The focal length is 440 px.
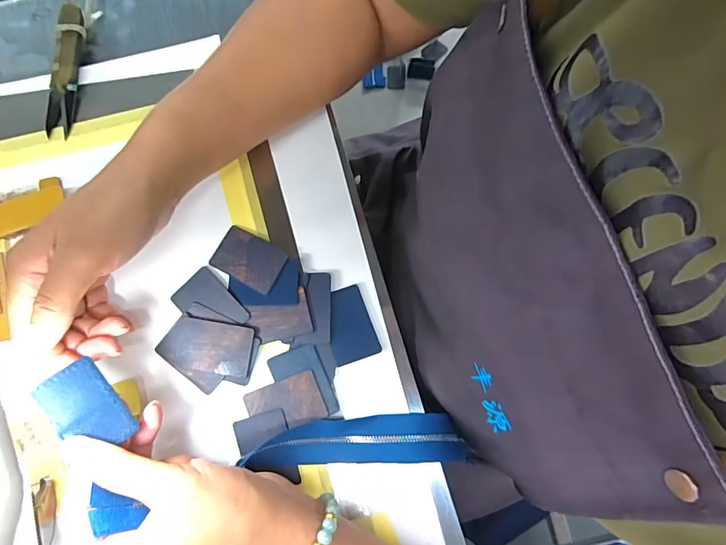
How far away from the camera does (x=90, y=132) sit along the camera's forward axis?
32.7 centimetres

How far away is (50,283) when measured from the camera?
8.07 inches

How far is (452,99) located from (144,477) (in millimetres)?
266

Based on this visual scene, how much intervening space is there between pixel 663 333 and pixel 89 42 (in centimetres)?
44.5

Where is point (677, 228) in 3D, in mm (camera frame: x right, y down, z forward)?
(115, -16, 178)

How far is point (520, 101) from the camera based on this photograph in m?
0.21

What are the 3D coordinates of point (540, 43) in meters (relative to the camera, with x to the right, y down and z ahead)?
(0.078, -0.103, 0.214)

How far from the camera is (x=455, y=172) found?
0.25 metres

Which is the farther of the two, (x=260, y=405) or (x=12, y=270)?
(x=260, y=405)

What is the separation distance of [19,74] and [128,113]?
0.10 metres

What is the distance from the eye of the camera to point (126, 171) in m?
0.24

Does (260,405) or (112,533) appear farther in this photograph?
(260,405)

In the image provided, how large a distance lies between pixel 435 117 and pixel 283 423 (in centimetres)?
22.0

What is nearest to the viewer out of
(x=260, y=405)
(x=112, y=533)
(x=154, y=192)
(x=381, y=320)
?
(x=112, y=533)

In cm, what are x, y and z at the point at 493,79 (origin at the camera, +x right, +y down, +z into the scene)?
(6.2, -9.4, 22.8)

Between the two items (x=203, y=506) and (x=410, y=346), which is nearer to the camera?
(x=203, y=506)

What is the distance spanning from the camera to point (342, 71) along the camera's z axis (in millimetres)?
319

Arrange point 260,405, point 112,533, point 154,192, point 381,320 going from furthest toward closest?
point 381,320 → point 260,405 → point 154,192 → point 112,533

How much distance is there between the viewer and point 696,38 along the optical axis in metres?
0.17

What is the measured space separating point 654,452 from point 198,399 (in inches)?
9.98

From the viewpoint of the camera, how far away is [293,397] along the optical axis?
0.29 metres

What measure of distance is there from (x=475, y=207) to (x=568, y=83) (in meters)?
0.07

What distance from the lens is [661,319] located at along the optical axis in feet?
0.62
